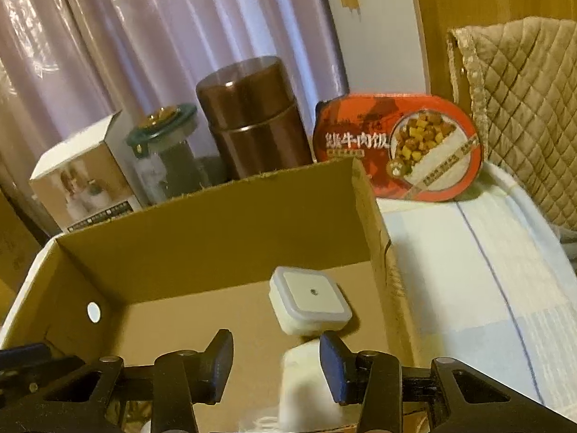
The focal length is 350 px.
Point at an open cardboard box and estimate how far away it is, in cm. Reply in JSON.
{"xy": [241, 217], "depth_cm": 31.4}
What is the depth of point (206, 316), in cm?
36.4
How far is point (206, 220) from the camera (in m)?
0.32
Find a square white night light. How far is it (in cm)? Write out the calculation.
Pixel: (308, 301)
Edge pixels: (270, 301), (347, 301)
Size in pixels = 347 - 270 = 77 px
True size ≈ 6.9 cm
Depth = focal length * true size / size in pixels = 350 * 6.9 / 77 = 31.4 cm
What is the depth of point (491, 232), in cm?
32.9
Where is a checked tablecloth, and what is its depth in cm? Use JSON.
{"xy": [485, 286], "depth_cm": 29.0}
